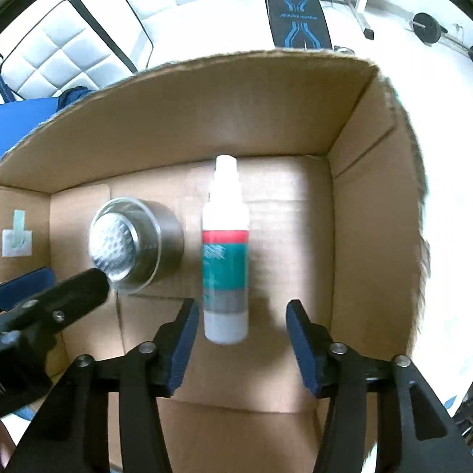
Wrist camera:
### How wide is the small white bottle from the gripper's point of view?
1.1 inches

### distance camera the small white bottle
5.1 inches

